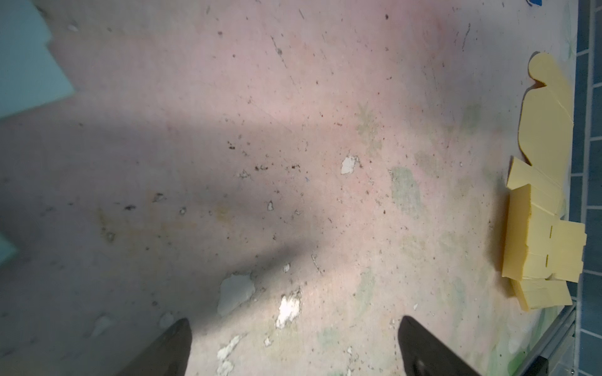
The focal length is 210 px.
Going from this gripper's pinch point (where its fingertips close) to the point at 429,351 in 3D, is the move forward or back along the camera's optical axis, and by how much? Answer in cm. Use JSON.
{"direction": "back", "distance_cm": 2.2}

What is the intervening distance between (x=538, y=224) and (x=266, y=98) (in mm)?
313

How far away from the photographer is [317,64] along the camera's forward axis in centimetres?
12.8

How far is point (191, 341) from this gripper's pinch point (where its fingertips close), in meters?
0.04

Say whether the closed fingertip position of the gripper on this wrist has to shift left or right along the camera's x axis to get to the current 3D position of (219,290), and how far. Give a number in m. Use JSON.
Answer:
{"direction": "left", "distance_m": 0.037}

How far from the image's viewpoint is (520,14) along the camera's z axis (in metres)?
0.25

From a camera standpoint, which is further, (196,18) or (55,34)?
(196,18)

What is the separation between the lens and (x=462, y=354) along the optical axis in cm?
23.3

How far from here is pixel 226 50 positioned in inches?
4.10

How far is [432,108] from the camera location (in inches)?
7.22

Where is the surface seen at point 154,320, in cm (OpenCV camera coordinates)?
(-6.3, 4.8, 9.5)

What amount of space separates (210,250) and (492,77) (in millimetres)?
323

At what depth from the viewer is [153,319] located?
0.10m

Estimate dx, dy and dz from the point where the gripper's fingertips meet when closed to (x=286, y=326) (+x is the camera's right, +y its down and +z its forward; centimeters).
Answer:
(-0.3, 1.7, 3.3)

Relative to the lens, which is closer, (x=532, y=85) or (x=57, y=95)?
(x=57, y=95)

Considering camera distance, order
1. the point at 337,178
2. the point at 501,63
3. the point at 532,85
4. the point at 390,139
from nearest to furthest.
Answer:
1. the point at 337,178
2. the point at 390,139
3. the point at 501,63
4. the point at 532,85

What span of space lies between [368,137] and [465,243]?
0.17 metres

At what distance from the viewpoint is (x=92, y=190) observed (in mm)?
84

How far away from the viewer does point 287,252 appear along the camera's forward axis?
12.5cm

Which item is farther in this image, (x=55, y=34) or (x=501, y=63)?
(x=501, y=63)

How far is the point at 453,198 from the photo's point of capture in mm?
206

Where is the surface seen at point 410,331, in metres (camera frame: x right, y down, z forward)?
(0.046, 0.046, 0.083)

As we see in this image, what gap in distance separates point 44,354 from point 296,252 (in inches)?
4.35

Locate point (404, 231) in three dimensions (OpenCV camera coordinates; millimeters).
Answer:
(92, 21, 175)

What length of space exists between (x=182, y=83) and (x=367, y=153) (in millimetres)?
118

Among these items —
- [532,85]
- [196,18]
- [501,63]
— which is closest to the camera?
[196,18]
